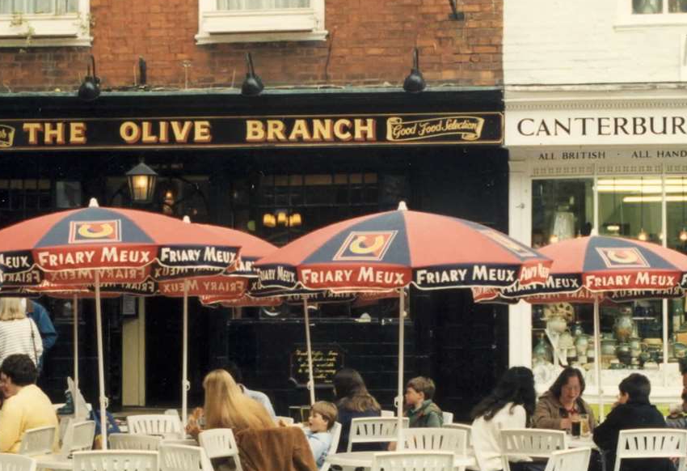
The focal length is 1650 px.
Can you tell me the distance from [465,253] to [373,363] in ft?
24.4

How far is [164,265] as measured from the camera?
11588mm

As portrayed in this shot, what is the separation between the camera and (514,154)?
18.6 meters

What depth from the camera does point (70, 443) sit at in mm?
11295

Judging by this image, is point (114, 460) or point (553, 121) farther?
point (553, 121)

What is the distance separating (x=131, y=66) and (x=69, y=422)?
631 centimetres

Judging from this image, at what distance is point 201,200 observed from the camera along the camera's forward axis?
1887 centimetres

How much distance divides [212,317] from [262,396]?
16.3 ft

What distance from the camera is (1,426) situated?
1124cm

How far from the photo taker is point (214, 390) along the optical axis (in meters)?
11.5

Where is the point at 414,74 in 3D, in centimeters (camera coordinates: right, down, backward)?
(76, -174, -1797)

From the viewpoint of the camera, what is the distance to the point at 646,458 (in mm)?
12079

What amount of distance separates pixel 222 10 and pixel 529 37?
11.3 ft

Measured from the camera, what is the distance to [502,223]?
18.6 meters

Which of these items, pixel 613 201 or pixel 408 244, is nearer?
pixel 408 244

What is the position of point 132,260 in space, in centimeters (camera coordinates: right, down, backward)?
(-144, 17, -1115)

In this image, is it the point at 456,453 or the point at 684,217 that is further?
the point at 684,217

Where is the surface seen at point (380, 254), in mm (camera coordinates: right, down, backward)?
(248, 129, -11197)

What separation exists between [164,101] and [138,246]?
723cm

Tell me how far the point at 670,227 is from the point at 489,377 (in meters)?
2.62

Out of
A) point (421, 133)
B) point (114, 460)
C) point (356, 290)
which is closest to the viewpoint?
point (114, 460)

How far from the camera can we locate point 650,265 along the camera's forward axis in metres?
13.6

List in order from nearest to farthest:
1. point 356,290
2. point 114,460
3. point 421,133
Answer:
point 114,460
point 356,290
point 421,133
